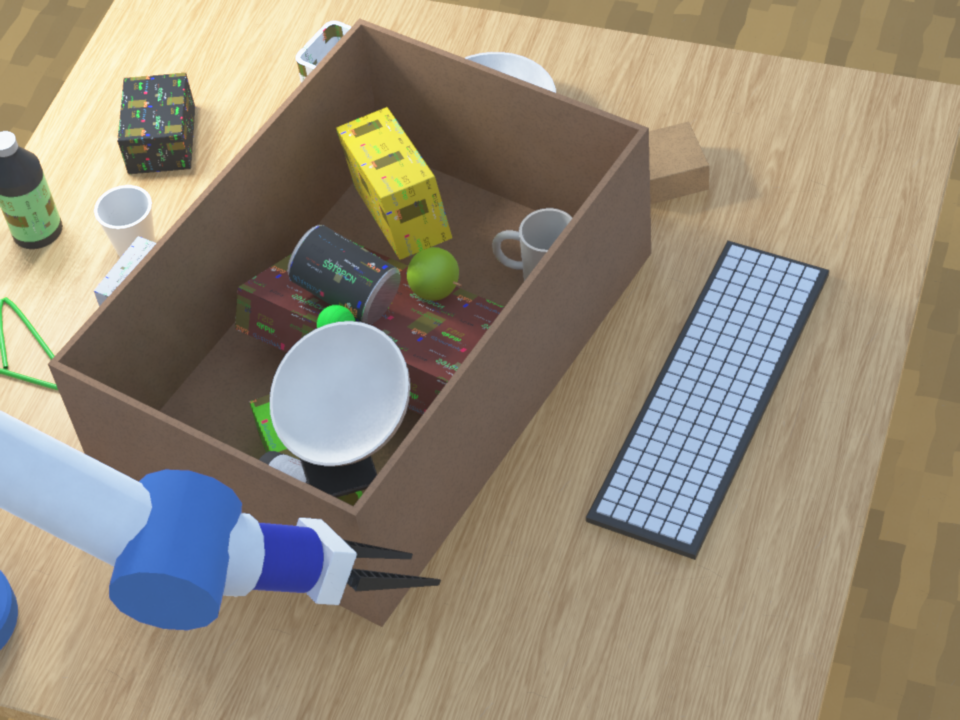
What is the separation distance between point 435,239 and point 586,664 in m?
0.53

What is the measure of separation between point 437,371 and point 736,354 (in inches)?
14.30

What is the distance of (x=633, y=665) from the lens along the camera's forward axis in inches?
83.38

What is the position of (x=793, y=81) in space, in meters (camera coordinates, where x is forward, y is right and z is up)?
(2.621, 0.409, 0.363)

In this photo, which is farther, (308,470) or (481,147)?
(481,147)

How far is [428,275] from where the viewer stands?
230.8cm

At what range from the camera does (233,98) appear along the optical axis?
8.813ft

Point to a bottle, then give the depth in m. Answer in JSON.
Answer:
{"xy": [26, 197], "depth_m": 2.477}

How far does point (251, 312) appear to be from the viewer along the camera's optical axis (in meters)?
2.32

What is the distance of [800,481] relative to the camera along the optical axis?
2.24 m

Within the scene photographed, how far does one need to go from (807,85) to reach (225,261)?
31.61 inches

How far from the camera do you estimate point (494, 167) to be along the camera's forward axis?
2.50 m

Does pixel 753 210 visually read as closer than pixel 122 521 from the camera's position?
No

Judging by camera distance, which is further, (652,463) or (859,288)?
(859,288)

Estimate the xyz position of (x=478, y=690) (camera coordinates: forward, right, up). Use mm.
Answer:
(2115, -2, -348)

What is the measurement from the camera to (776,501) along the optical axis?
2228 millimetres

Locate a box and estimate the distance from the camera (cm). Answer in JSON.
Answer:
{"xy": [676, 163], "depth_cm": 248.8}

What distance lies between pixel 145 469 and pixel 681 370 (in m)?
0.62

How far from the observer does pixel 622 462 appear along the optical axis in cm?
225.6
